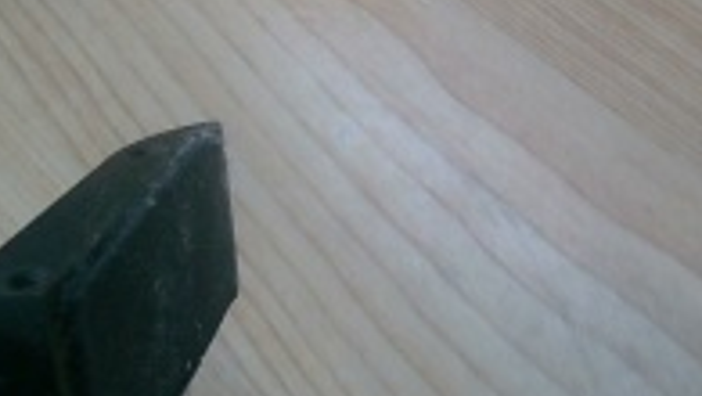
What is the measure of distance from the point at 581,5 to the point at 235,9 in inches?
3.15

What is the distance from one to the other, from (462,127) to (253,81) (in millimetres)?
48

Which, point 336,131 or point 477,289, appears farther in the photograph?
point 336,131

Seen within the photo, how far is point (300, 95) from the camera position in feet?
0.563

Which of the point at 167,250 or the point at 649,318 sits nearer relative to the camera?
the point at 167,250

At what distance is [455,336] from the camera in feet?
0.463

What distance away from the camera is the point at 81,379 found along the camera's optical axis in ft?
0.236

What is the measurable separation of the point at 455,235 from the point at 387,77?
40mm

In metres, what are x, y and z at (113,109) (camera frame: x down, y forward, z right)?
(-0.020, 0.180, -0.050)

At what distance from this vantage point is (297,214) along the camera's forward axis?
0.159 meters

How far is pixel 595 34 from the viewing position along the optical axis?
0.533ft

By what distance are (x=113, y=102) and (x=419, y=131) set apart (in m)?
0.068

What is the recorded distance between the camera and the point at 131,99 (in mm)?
181

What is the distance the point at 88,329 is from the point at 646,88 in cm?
12.1

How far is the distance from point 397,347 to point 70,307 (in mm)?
81

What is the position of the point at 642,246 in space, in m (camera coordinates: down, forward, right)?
(0.009, 0.140, 0.054)

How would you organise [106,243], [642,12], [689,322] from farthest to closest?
[642,12] → [689,322] → [106,243]

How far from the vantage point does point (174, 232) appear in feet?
0.293

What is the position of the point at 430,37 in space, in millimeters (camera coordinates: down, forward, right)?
(-36, 171, 18)

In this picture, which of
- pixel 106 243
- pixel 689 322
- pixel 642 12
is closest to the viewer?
pixel 106 243

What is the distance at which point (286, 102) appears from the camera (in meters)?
0.171

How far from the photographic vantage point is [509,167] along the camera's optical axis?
153 millimetres
